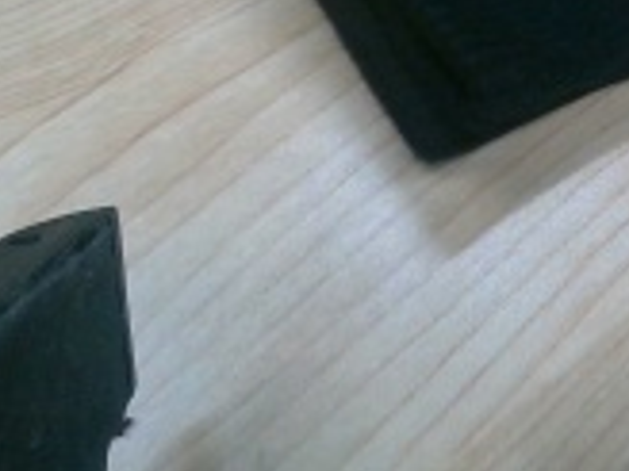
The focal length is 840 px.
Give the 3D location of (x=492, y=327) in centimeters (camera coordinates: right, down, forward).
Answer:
(2.8, 1.4, 12.6)

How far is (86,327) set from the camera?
0.088 m

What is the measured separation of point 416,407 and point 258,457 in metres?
0.023

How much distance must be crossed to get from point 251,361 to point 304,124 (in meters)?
0.044

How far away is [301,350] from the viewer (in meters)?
0.124

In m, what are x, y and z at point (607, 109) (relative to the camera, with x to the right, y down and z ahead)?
(0.054, -0.023, 0.148)

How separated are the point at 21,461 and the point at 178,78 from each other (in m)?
0.087

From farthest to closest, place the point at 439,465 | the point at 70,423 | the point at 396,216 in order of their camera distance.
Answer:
the point at 396,216, the point at 439,465, the point at 70,423

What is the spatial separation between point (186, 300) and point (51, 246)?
0.133 feet

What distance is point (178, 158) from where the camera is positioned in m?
0.141

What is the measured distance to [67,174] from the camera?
139 millimetres

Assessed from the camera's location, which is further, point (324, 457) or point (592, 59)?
point (592, 59)

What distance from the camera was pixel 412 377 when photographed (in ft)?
0.399

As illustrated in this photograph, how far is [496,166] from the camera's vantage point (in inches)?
5.55

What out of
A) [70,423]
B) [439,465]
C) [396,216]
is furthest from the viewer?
[396,216]

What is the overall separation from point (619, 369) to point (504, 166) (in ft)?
0.130

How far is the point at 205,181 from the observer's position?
138mm

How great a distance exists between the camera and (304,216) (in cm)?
13.5

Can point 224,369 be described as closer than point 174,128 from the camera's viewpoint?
Yes

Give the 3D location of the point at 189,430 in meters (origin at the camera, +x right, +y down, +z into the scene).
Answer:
(-0.017, 0.027, 0.117)

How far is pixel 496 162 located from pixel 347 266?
1.31 inches

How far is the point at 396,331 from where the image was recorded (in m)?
0.125
